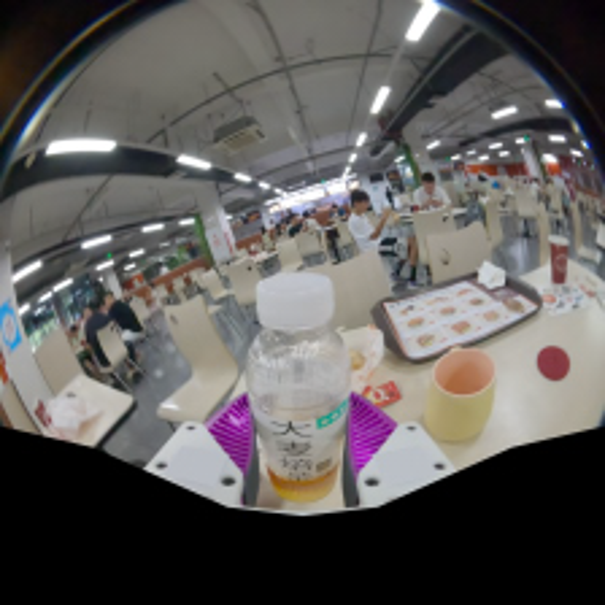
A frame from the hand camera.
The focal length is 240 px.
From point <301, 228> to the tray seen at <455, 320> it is 4.79 m.
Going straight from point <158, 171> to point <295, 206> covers 4.84 m.
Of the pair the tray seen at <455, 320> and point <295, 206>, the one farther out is point <295, 206>.
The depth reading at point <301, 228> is 4.93 m.
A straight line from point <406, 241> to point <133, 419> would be 3.45 m long.
